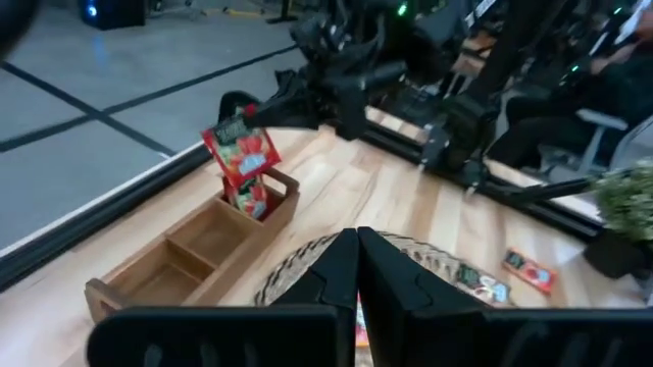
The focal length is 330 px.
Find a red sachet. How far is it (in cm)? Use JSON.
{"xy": [241, 147], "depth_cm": 38.6}
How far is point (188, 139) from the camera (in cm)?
200.1
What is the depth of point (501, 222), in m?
0.613
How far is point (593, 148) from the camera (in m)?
1.805
